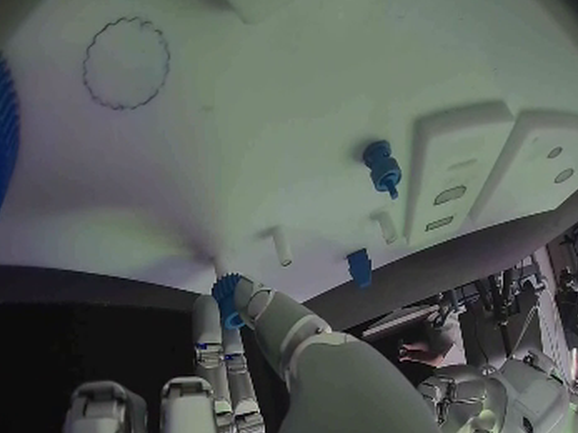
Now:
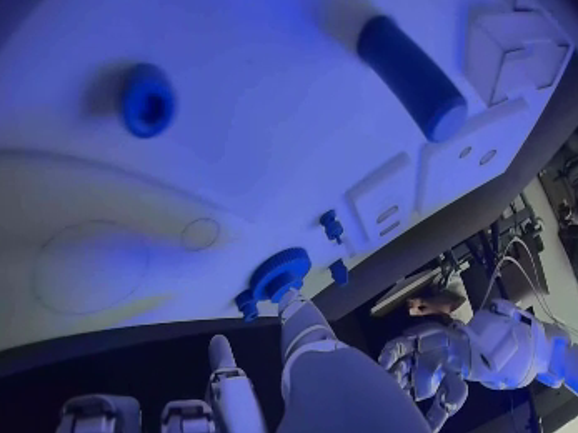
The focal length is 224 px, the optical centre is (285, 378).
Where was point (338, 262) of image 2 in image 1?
[362, 252]
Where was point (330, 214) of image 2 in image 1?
[383, 146]
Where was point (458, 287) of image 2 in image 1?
[452, 330]
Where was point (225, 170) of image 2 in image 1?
out of view
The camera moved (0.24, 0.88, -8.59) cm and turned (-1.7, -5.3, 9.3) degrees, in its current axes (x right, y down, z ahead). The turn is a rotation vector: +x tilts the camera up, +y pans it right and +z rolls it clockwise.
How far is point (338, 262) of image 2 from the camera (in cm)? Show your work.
In image 1: (362, 252)
Lens distortion: too large to triangulate
Estimated depth ≈ 25.3 cm
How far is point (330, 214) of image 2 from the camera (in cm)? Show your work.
In image 1: (383, 146)
Lens distortion: too large to triangulate
Estimated depth ≈ 15.4 cm
